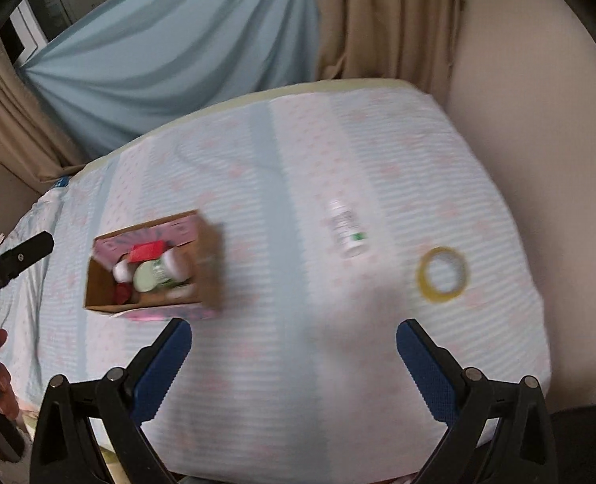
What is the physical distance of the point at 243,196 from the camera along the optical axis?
1.662 feet

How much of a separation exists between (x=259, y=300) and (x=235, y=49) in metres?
0.873

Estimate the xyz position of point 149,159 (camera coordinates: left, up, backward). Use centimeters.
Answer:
(45.6, 26.0, -62.3)

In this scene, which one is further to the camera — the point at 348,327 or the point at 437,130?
the point at 437,130

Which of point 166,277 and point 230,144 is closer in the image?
point 166,277

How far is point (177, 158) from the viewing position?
0.596 metres

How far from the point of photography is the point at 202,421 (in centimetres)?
32.6

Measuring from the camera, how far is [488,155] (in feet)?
1.866

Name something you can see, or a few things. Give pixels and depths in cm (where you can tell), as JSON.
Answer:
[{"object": "white bottle", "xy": [346, 229], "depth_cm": 40.2}, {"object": "open cardboard box", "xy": [208, 259], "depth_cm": 40.1}, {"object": "yellow tape roll", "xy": [443, 273], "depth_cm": 38.3}, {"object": "beige wall", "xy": [530, 100]}]

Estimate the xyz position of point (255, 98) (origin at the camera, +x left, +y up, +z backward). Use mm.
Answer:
(128, 444, -652)

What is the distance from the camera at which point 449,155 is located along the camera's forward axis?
1.598ft

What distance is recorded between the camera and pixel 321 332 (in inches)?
14.85

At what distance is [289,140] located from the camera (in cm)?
55.6

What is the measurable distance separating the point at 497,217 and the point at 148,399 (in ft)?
2.027

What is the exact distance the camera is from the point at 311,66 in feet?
2.631

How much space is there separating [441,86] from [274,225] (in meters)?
0.804

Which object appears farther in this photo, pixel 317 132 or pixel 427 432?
pixel 317 132

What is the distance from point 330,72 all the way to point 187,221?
68.2cm
